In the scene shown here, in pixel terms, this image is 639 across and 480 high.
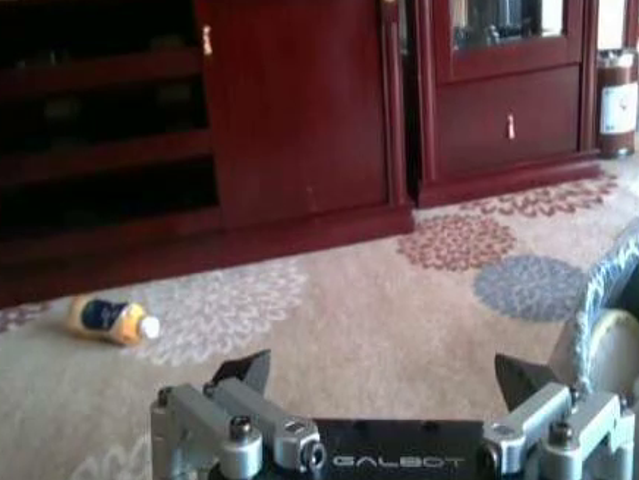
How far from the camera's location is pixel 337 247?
1.294 meters

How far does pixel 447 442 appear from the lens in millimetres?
130

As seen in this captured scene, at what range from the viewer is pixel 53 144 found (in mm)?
1250

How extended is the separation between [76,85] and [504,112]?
3.817ft

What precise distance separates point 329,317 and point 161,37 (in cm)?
68.5

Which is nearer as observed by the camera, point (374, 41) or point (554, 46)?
point (374, 41)

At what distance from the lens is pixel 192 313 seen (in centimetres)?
110.4

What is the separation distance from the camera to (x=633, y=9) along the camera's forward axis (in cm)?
185.0

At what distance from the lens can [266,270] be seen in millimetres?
1230

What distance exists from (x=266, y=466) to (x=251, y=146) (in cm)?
113.8

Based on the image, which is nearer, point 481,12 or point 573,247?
point 573,247

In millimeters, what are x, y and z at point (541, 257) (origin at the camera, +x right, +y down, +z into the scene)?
(521, 31, 1079)

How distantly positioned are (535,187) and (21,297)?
1.449 meters

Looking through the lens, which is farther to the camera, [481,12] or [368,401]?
[481,12]

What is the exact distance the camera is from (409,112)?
141.7 centimetres

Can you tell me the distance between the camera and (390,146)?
126.0 cm

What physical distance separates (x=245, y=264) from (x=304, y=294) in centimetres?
24.2

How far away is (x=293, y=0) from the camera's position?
1152mm

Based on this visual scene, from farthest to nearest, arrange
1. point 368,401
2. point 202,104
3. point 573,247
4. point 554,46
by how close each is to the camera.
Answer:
point 554,46 → point 202,104 → point 573,247 → point 368,401

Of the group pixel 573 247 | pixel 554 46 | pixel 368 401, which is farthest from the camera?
pixel 554 46

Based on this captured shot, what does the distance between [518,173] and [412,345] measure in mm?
763

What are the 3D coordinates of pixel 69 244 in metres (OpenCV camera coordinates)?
(-0.626, 0.006, 1.252)

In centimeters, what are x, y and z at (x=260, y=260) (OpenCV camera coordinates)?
(-15.5, 3.9, 128.7)
